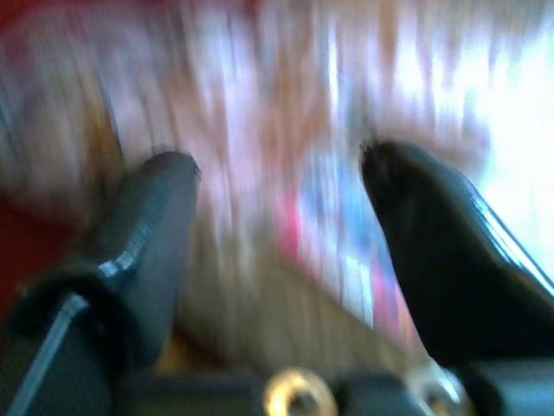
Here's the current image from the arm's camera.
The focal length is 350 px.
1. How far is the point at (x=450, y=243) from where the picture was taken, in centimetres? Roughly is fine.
6 centimetres
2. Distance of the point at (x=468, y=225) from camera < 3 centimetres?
No
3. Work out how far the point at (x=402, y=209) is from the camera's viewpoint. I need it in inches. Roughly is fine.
3 inches
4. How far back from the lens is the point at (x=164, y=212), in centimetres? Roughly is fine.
7 centimetres
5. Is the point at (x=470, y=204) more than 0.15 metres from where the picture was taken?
No
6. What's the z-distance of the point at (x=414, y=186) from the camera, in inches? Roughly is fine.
3 inches
